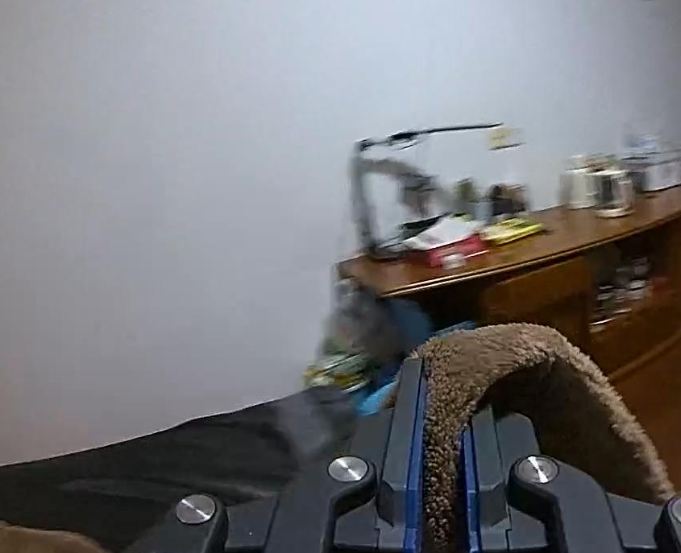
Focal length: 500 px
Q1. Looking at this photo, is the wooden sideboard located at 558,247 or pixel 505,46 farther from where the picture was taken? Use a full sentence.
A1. Of the wooden sideboard located at 558,247 and pixel 505,46, the one sitting further away is pixel 505,46.

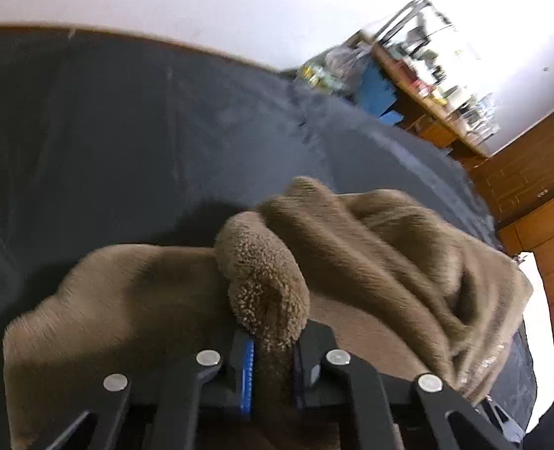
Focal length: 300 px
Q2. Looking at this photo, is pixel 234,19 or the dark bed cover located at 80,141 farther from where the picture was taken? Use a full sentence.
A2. Of pixel 234,19 and the dark bed cover located at 80,141, the one sitting further away is pixel 234,19.

